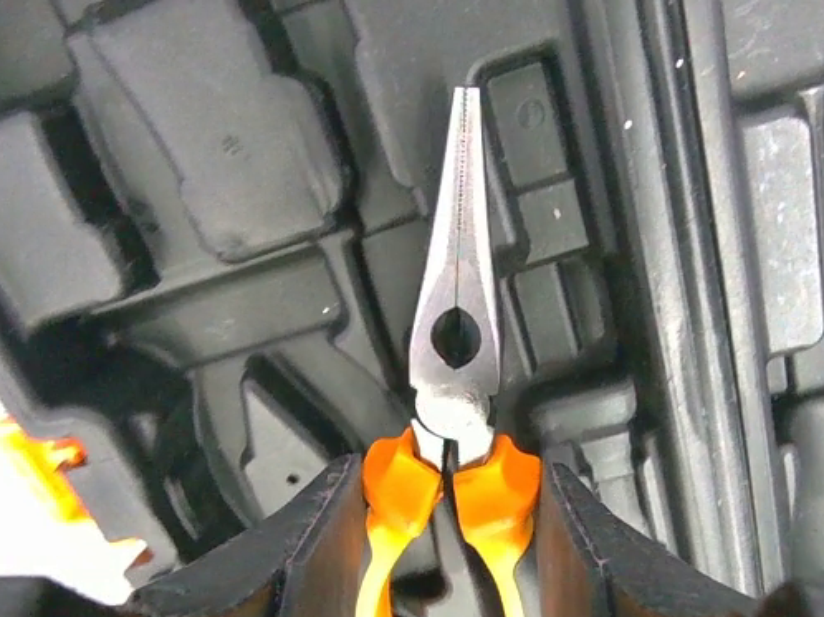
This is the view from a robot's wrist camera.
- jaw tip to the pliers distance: 1.2 cm
